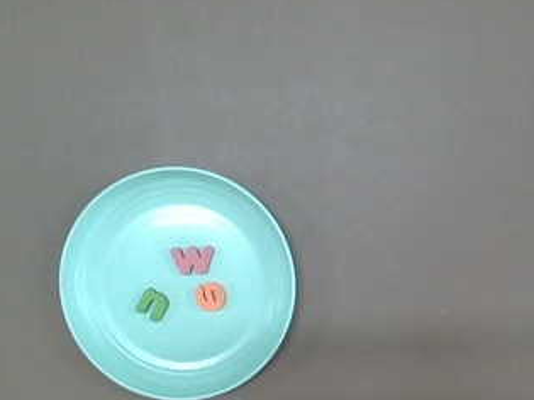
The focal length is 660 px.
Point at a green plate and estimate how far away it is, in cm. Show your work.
Location: (105, 326)
Endpoints: (60, 283), (295, 283)
Size in the image = 295 - 60 = 235 px
Physical size ≈ 19.9 cm
Depth = focal length × physical size / size in the image = 660 × 19.9 / 235 = 55.9 cm
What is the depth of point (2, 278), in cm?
57.5
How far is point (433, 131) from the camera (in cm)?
56.0
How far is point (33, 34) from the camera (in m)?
0.549
